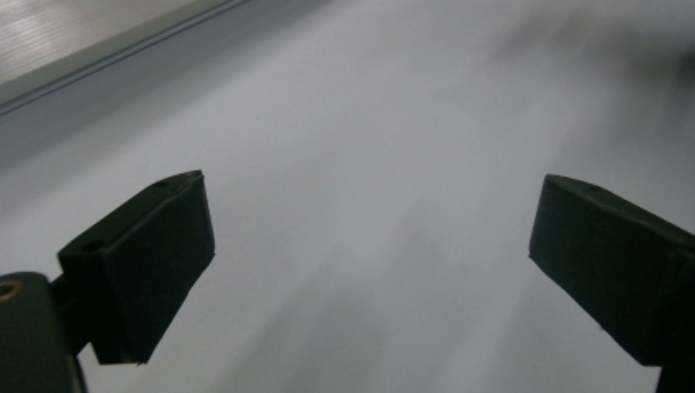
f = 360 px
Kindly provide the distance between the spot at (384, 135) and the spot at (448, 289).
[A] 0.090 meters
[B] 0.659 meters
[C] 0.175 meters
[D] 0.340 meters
[A] 0.090 meters
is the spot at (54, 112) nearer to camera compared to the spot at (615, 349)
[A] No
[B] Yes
[A] No
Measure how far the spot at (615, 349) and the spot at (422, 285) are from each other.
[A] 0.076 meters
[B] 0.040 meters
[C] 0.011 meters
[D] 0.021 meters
[A] 0.076 meters
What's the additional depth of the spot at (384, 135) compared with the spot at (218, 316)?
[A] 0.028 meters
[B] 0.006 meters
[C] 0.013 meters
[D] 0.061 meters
[D] 0.061 meters
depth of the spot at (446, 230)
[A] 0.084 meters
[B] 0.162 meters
[B] 0.162 meters
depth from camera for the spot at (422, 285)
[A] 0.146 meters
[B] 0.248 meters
[A] 0.146 meters
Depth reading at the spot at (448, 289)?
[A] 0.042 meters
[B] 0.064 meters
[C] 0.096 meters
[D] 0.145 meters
[D] 0.145 meters
